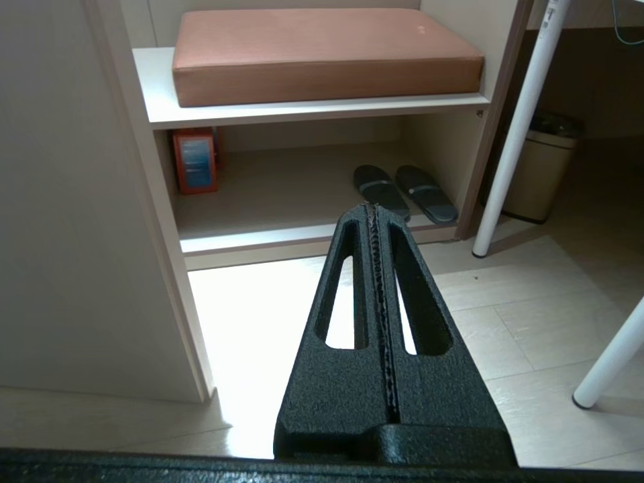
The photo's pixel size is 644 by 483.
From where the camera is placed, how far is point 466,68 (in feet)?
3.27

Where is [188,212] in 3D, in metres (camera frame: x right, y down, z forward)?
(-0.384, -0.084, 1.245)

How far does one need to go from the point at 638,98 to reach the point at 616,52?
266 mm

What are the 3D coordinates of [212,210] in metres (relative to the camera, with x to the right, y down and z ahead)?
(-0.317, -0.088, 1.250)

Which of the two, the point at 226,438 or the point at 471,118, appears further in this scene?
the point at 471,118

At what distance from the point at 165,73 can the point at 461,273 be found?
3.032 feet

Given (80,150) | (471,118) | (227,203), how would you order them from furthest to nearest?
(227,203)
(471,118)
(80,150)

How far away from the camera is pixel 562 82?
1.58 metres

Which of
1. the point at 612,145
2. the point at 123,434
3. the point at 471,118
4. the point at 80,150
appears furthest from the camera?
the point at 612,145

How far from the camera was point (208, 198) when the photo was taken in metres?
1.29

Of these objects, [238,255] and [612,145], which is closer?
[238,255]

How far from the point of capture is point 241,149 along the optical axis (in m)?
1.46

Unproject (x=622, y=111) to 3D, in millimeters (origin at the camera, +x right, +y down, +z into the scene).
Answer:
(1221, -528, 1716)

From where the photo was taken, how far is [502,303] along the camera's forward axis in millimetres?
1080

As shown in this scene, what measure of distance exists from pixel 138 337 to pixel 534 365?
822mm

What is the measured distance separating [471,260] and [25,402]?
3.605 feet

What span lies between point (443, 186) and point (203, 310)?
2.527 feet

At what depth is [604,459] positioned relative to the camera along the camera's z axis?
0.79m

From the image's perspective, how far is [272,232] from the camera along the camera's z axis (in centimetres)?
118.6

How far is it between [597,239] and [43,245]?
1.38 m

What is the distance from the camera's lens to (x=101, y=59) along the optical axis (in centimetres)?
44.9

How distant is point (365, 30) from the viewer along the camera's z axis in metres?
1.08

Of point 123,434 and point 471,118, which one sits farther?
point 471,118
